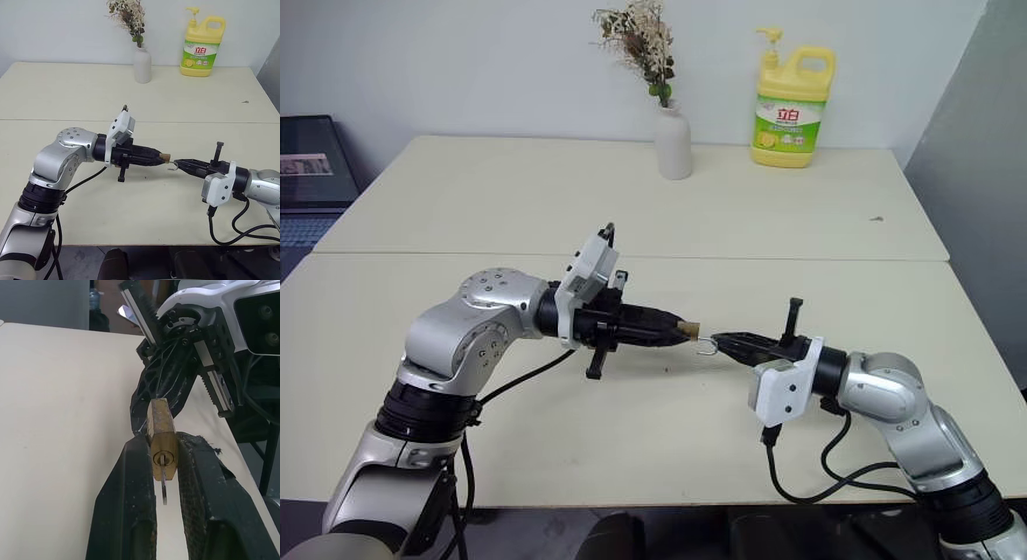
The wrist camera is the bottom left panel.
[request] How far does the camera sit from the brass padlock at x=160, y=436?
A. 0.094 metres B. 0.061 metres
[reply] A
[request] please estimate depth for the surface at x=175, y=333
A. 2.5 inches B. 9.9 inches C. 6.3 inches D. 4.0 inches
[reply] C
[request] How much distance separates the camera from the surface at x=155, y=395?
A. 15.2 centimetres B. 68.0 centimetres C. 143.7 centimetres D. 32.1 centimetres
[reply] A
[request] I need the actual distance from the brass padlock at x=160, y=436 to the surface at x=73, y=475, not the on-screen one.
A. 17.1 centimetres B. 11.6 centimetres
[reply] A
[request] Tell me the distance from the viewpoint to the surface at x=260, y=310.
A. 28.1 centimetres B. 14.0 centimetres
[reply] B
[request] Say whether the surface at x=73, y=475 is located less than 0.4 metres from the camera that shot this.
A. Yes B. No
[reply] A
